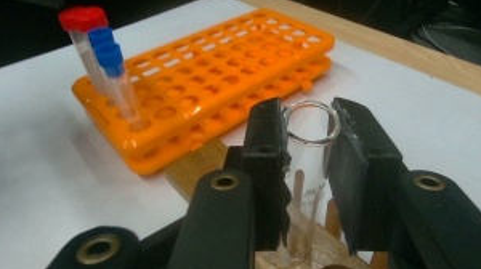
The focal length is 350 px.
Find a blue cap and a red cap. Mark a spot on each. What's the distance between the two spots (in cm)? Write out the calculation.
Blue cap: pixel (108, 50), depth ≈ 22.1 cm
Red cap: pixel (82, 18), depth ≈ 24.5 cm
Gap in the image plane ≈ 4.0 cm
Depth gap = 24.5 − 22.1 = 2.4 cm
Total distance = √(gap in the image plane² + depth gap²) = √(4.0² + 2.4²) = 4.7 cm
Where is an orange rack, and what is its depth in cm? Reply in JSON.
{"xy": [254, 58], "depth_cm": 34.5}
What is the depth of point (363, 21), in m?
1.603
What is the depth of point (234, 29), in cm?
39.7
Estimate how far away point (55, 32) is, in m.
0.788
